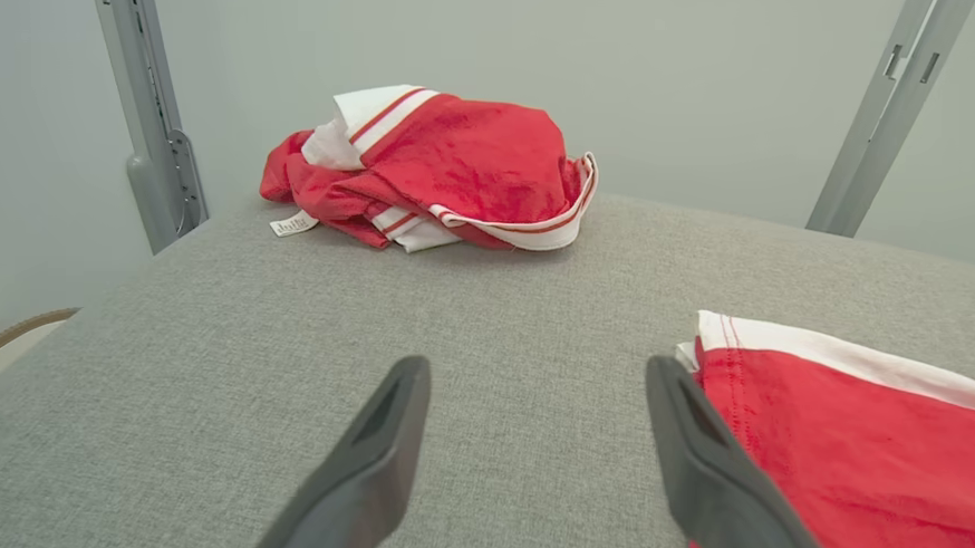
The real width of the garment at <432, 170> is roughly 101 millimeters.
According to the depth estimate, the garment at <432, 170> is 349 millimeters from the camera.
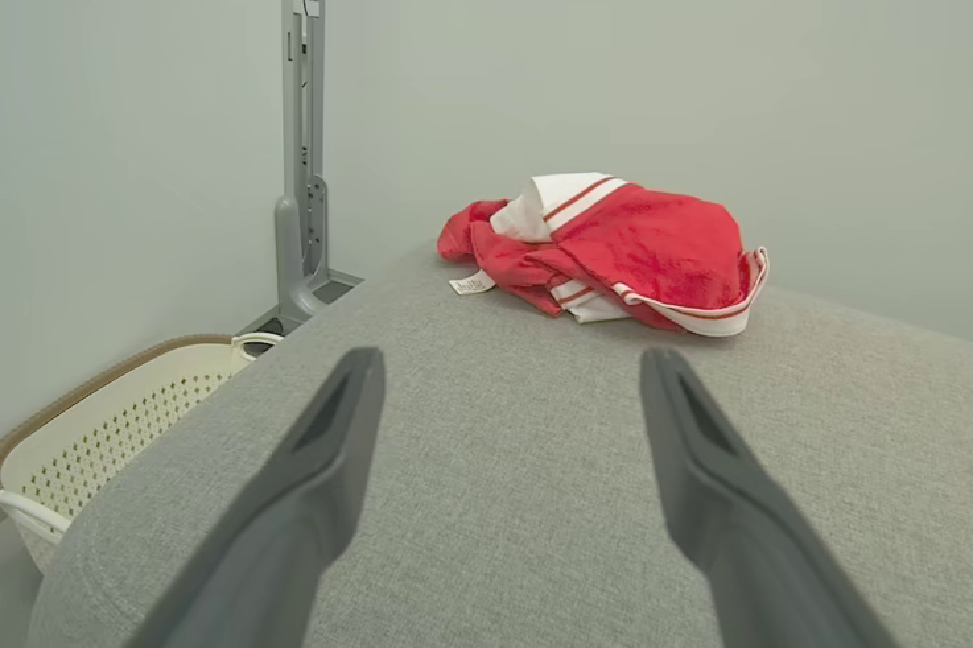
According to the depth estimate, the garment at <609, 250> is 447 millimeters from the camera.
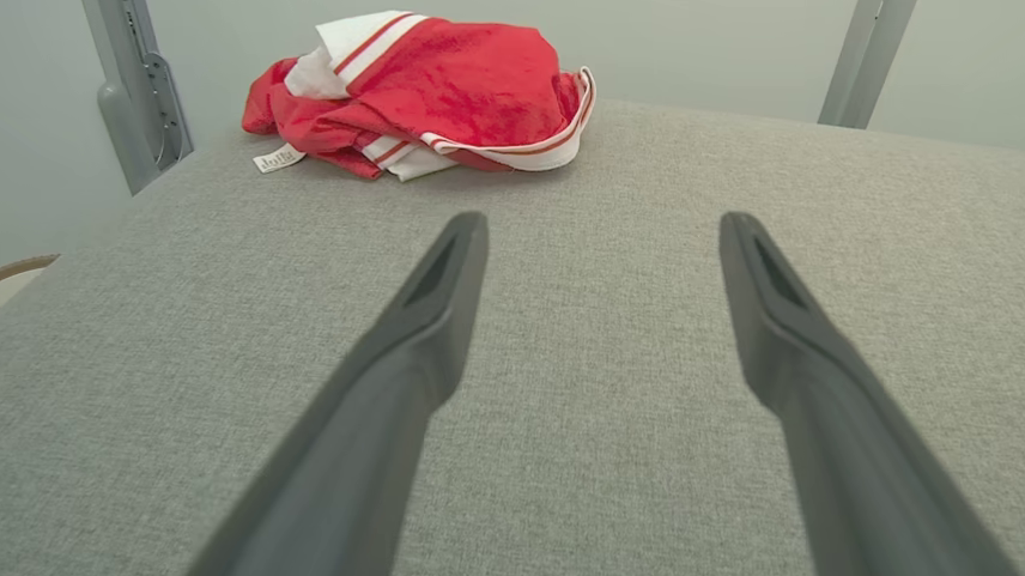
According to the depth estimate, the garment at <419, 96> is 364 millimeters from the camera.
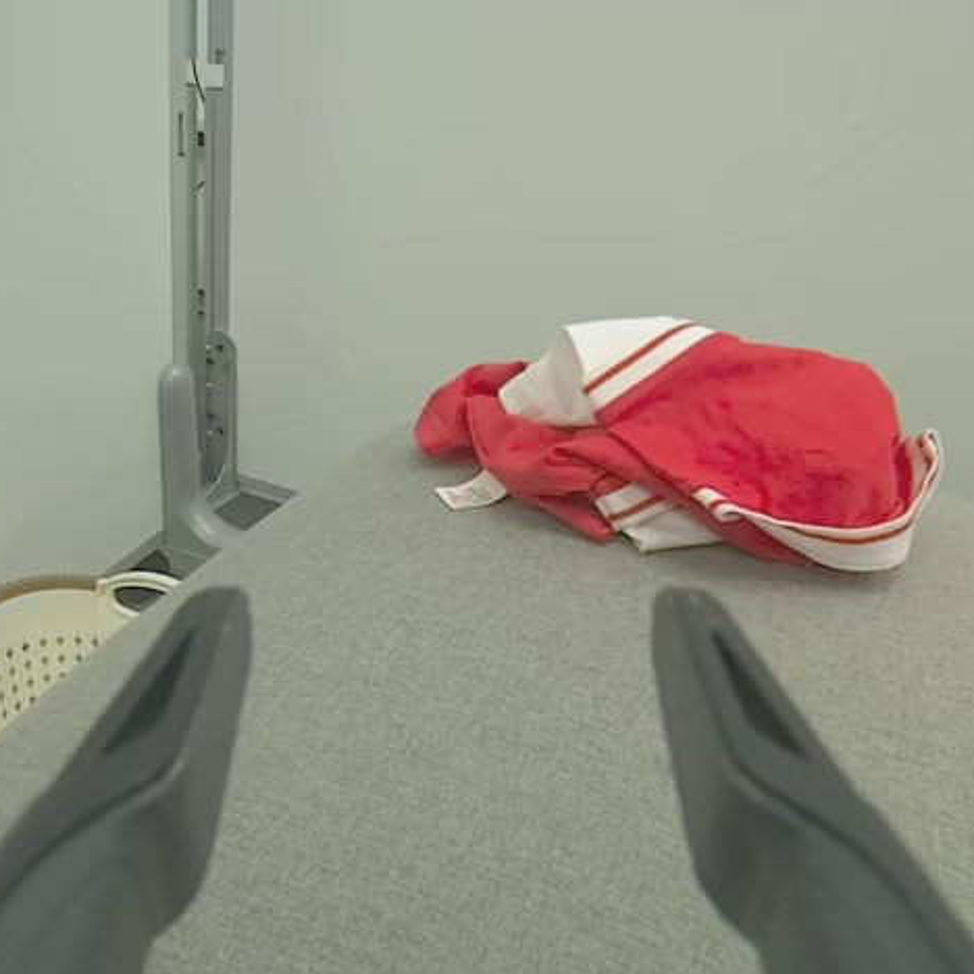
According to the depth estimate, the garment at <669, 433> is 450 millimeters from the camera.
